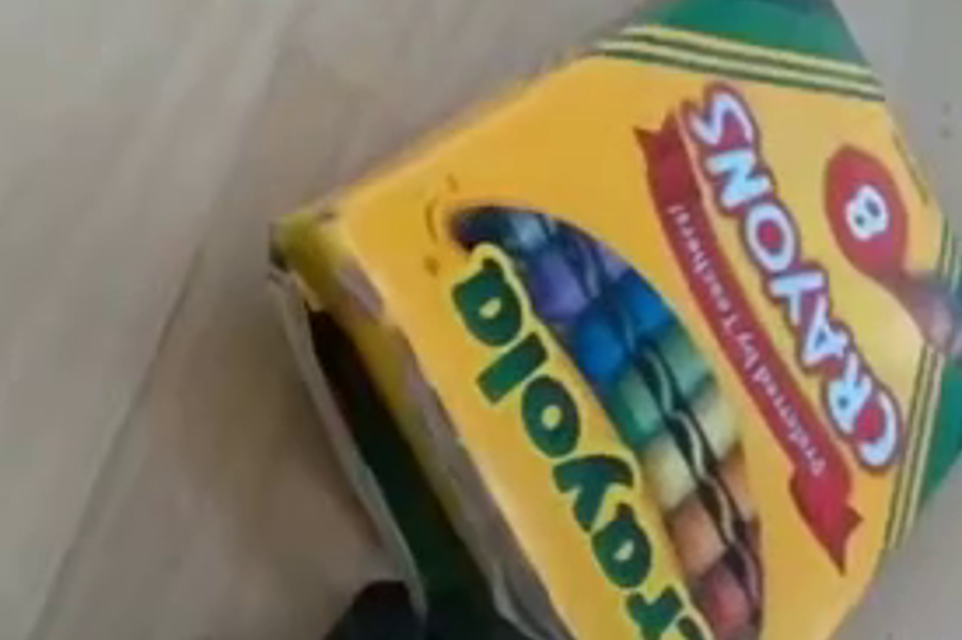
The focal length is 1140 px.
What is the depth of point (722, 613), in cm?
10.7
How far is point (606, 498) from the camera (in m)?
0.102
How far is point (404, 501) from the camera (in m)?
0.099
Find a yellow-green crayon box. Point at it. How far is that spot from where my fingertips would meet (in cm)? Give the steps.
Where the fingertips would meet: at (430, 637), depth ≈ 10.9 cm
Yellow-green crayon box: at (641, 292), depth ≈ 10.9 cm
Ahead = object depth - fingertip depth = 10.9 - 10.9 = 0.0 cm
Right of the fingertips ≈ 2.0 cm
Down from the fingertips ≈ -3.3 cm
Straight-line distance = sqrt(ahead^2 + right^2 + down^2) = sqrt(0.0^2 + 2.0^2 + (-3.3)^2) = 3.9 cm
